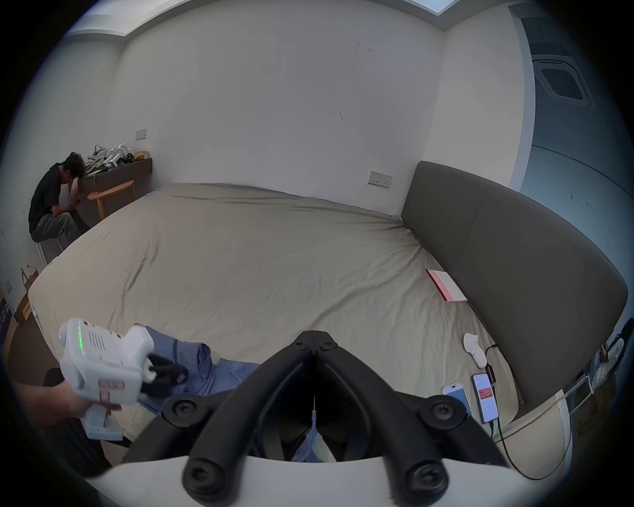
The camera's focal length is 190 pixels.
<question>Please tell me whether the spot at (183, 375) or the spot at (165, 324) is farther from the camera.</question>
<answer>The spot at (165, 324).</answer>
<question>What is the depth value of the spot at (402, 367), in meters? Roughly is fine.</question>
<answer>0.38 m.</answer>
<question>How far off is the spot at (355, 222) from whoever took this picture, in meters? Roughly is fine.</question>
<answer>1.11 m.</answer>
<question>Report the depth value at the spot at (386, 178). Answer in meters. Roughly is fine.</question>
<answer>1.29 m.</answer>
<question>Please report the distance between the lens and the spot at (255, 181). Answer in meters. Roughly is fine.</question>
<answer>1.31 m.</answer>
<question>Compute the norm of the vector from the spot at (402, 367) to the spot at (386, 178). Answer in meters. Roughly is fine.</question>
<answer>1.29 m.</answer>
